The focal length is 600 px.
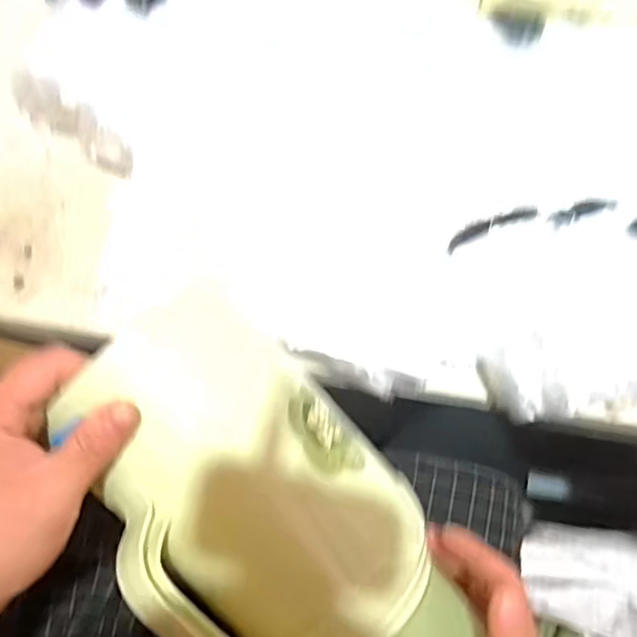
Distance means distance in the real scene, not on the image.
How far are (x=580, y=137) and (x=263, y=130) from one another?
0.295 m

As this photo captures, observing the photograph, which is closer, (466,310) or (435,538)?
(435,538)

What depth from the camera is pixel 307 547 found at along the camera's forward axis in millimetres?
291

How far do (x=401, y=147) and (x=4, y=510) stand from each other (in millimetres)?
487

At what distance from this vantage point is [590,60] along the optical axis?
63.2 cm

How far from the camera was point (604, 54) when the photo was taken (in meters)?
0.633

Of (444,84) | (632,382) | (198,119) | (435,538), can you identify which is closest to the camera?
(435,538)

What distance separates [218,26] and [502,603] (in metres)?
0.567

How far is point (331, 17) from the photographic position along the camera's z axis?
2.131ft

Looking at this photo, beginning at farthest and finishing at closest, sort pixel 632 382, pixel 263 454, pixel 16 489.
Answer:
pixel 632 382 > pixel 263 454 > pixel 16 489

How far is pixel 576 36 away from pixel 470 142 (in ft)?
0.483

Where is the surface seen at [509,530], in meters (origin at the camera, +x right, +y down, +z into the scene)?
(0.140, 0.161, 0.459)

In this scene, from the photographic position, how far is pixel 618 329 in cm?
52.8

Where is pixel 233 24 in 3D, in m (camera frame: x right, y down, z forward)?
(-0.089, -0.290, 0.624)

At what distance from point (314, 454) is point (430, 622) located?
0.123 m

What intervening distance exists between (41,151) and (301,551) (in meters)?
0.485

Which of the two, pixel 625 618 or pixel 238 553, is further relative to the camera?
pixel 625 618

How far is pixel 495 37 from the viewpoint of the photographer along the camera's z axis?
64.8 centimetres

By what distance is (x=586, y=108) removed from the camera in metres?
0.618

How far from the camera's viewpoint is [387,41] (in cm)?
64.8

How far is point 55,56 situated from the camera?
559 millimetres

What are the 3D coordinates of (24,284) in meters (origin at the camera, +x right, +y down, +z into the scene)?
(-0.274, -0.030, 0.537)

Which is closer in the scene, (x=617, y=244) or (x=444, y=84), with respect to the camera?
(x=617, y=244)
